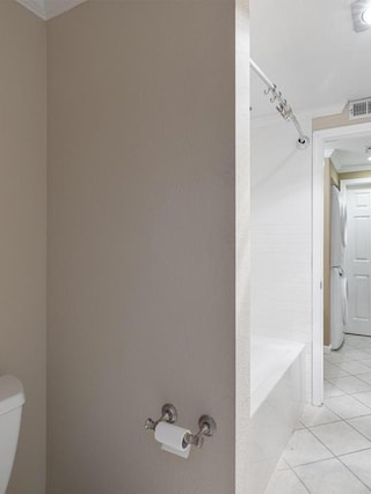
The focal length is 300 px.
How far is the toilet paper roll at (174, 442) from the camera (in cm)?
91.6
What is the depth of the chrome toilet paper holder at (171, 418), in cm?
93.1
